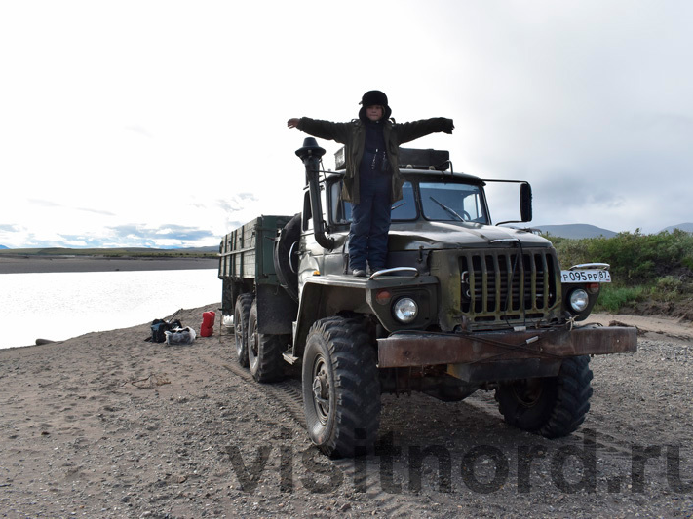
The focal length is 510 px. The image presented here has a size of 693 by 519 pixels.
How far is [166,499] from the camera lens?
3.64 meters

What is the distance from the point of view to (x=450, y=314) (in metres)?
3.90

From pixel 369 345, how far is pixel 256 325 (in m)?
3.33

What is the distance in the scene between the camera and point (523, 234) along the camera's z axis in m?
4.49

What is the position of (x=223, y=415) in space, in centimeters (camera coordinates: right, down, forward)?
(-137, 174, 570)

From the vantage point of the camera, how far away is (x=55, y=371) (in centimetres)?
877

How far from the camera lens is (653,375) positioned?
7486mm

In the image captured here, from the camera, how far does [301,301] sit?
5.15 metres

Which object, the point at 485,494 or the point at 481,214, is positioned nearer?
the point at 485,494

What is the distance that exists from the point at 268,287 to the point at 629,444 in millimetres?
4661

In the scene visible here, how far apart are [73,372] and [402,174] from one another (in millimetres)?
6768

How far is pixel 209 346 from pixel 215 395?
4.57 metres

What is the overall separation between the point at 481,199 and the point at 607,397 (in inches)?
116

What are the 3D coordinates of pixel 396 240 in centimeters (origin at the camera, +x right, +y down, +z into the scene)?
(45, -18, 458)

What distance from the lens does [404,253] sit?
14.5 feet

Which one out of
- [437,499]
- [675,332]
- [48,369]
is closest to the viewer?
[437,499]

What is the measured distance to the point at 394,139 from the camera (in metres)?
4.74

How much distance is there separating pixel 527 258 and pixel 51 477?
13.8 feet

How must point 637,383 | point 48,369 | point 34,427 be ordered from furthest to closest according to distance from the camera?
1. point 48,369
2. point 637,383
3. point 34,427

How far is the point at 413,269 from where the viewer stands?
3765mm

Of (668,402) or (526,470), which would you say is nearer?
(526,470)

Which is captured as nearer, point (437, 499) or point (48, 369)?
point (437, 499)

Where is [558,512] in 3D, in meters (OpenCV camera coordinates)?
(1.37, 1.64, 3.31)
